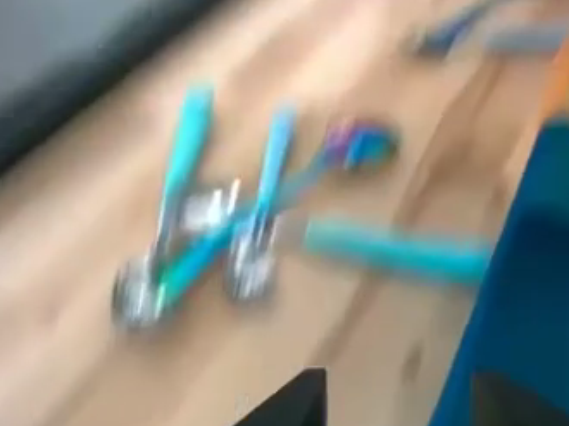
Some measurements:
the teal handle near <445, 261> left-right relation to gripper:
Right.
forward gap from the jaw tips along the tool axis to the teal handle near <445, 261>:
8.7 inches.
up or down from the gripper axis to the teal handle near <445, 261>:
Down.
